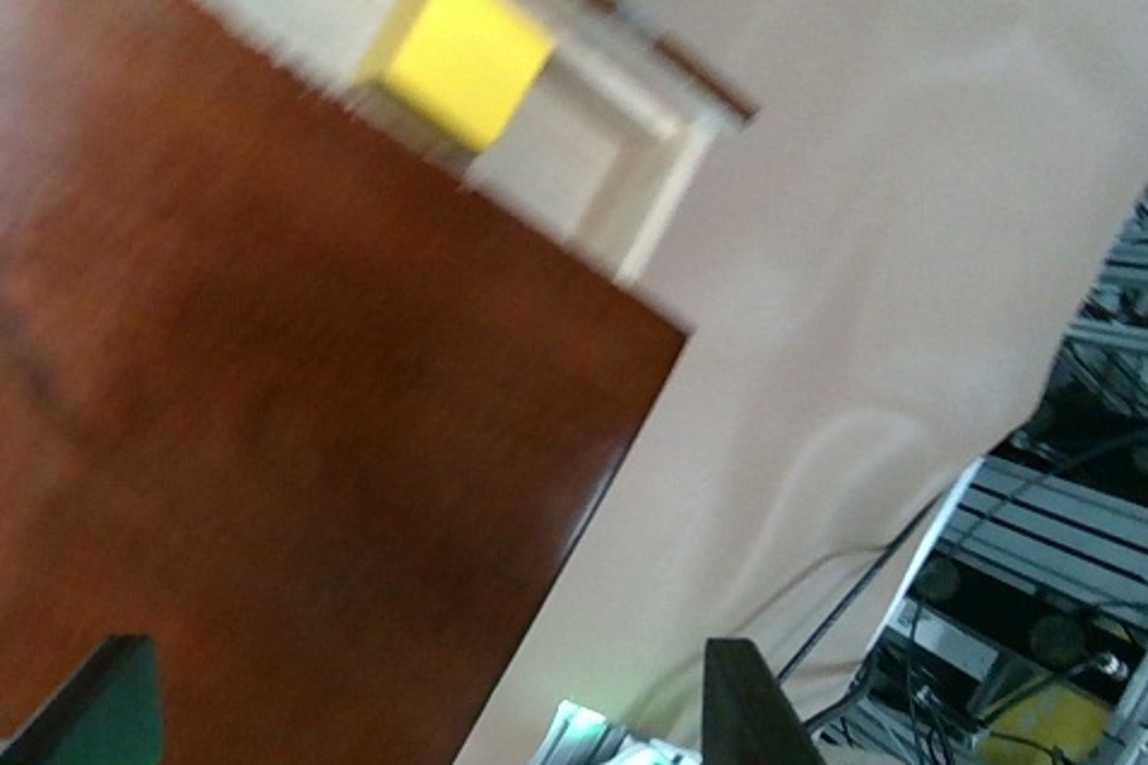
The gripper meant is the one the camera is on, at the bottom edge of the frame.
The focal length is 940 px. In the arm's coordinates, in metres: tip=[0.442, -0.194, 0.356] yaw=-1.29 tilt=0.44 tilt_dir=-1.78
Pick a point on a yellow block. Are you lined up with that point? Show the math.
Yellow block: at (460, 54)
Spot straight below the gripper: (240, 449)
Offset right in the image ≈ 0.117 m
Offset up in the image ≈ 0.128 m
Image right, in the arm's axes = (cos(yaw), sin(yaw)) = (cos(-1.29), sin(-1.29)) = (0.277, -0.961)
Image up, in the arm's axes = (-sin(yaw), cos(yaw)) = (0.961, 0.277)
Move = offset right · image right + offset up · image up = 0.117 · (0.277, -0.961) + 0.128 · (0.961, 0.277) = (0.155, -0.077) m
Goal = tip + move = (0.442, -0.194) + (0.155, -0.077) = (0.597, -0.271) m
Distance to move = √(0.155² + (-0.077)²) = 0.173 m
Lined up (within 0.02 m)? 0.173 ≥ 0.02, so no
